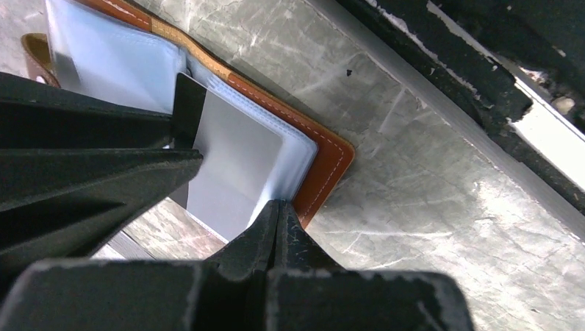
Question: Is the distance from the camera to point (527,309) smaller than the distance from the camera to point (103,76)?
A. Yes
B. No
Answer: A

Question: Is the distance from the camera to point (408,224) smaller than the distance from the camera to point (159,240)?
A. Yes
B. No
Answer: A

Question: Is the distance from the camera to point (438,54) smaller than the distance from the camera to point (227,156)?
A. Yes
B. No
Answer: A

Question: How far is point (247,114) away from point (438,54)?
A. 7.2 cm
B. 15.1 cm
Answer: A

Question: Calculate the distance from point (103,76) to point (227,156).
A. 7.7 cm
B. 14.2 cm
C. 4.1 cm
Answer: A

